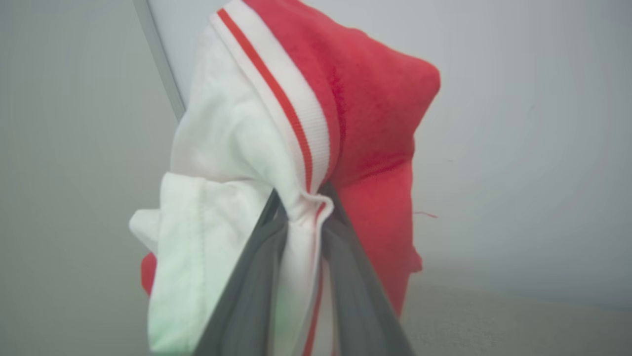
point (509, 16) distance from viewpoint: 32 centimeters.
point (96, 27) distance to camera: 40 centimeters.
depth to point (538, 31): 31 centimeters.
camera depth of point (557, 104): 34 centimeters.
